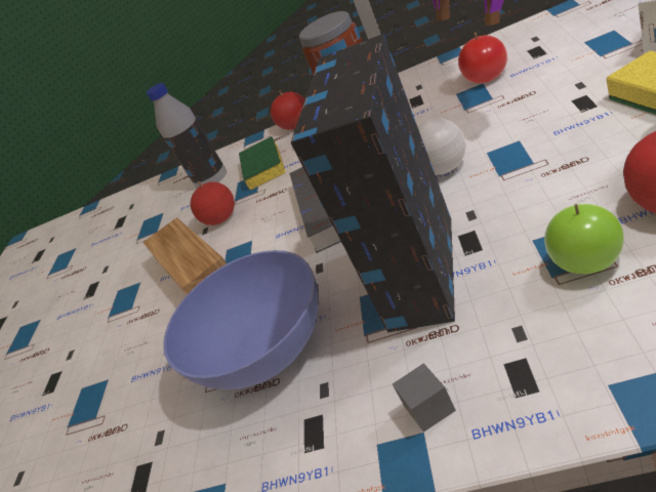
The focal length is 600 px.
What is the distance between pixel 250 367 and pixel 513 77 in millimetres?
568

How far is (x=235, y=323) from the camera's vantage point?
65.9 centimetres

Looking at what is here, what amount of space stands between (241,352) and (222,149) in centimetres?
54.1

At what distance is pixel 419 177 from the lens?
0.55 meters

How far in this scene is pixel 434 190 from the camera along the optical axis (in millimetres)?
603

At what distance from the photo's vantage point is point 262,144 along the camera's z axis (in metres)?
0.96

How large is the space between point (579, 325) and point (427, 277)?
125 mm

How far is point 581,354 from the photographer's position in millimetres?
477

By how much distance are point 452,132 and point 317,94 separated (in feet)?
0.82

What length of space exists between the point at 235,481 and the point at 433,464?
0.17m

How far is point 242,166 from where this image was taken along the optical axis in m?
0.93

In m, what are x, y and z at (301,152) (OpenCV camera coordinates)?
(-0.020, -0.071, 0.453)

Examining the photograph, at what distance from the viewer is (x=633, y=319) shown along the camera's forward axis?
1.583 feet

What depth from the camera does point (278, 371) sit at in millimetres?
554

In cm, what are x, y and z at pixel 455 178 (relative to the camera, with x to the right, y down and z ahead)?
(15.0, -7.9, 71.9)

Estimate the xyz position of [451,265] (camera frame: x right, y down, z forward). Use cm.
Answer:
(12.1, 2.0, 59.8)

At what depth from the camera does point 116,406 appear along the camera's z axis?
2.133 ft

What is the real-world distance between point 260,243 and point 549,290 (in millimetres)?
377
